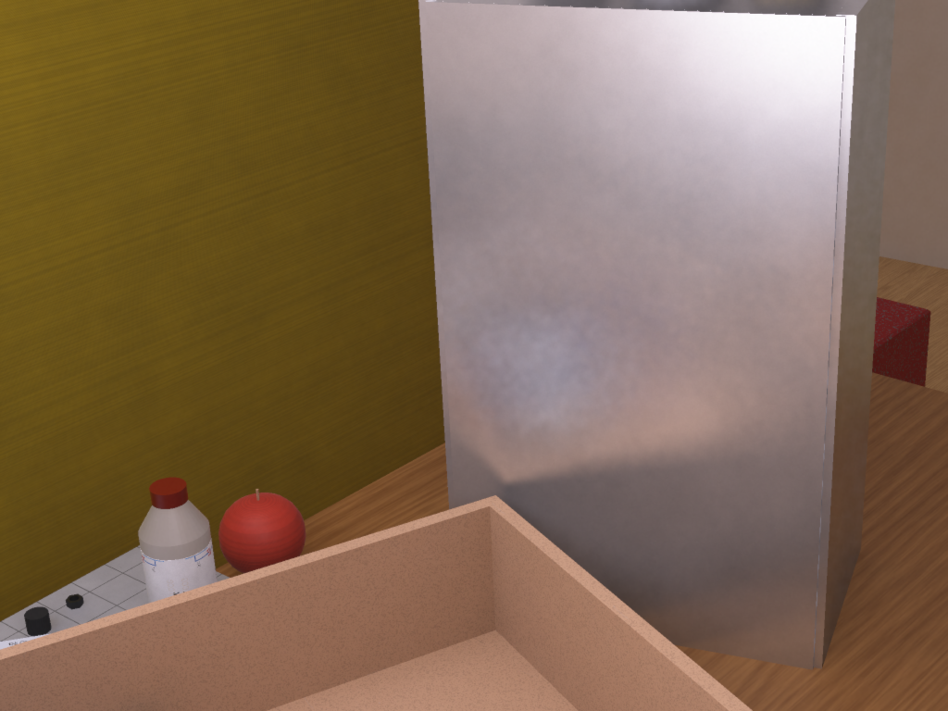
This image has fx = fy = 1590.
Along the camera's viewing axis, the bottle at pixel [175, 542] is 1.29 m out.
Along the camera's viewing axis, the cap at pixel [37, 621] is 1.33 m out.
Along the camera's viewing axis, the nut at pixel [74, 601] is 1.37 m out.
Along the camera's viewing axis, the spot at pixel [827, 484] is 1.18 m out.
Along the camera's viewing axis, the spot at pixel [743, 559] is 1.23 m out.
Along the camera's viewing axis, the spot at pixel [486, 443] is 1.27 m out.
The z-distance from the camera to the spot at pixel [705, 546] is 1.24 m.
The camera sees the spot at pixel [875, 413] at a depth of 1.64 m.
